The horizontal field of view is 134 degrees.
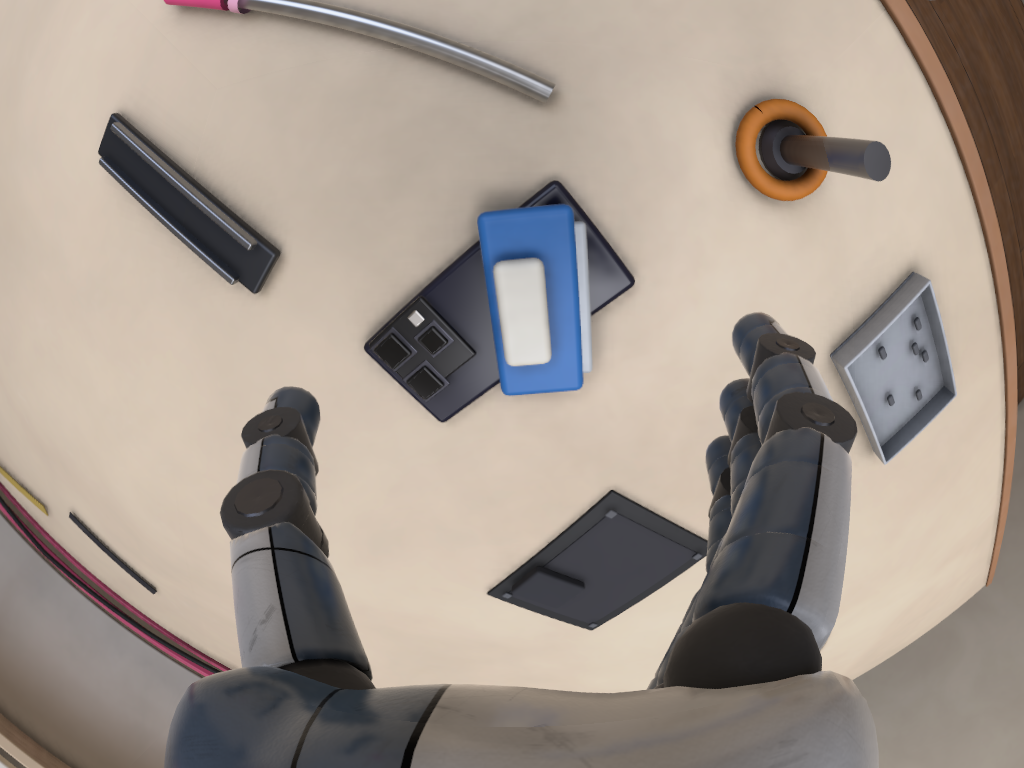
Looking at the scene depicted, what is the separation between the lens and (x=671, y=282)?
0.787ft

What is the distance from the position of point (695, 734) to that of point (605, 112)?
242 millimetres

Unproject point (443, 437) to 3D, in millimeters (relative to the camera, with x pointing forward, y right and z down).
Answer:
(302, -48, 38)

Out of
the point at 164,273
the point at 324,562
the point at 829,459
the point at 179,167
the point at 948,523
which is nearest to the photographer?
the point at 829,459

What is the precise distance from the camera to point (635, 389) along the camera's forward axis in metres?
0.277

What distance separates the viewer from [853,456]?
0.995ft

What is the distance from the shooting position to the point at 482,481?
0.322 meters

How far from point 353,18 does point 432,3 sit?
4.2 centimetres

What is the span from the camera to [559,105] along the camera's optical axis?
0.635 ft

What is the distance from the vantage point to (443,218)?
0.227 metres

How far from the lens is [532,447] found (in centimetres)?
30.4

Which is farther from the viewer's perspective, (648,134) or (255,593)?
(648,134)

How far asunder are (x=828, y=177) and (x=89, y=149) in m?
0.522

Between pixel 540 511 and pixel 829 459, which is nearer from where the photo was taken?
pixel 829 459

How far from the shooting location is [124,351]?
27.6 centimetres

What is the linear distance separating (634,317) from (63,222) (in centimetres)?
47.2

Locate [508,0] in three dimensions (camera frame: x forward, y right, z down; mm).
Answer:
(164, -2, -197)

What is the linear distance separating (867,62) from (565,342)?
0.903 feet

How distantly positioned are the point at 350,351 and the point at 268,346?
0.210 feet

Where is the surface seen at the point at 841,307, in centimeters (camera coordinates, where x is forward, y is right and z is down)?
(23.8, 22.7, -5.3)

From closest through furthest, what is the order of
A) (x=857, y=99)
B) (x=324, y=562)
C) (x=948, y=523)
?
1. (x=324, y=562)
2. (x=857, y=99)
3. (x=948, y=523)

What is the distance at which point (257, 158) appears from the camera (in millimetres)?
206

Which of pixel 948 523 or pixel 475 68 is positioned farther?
pixel 948 523
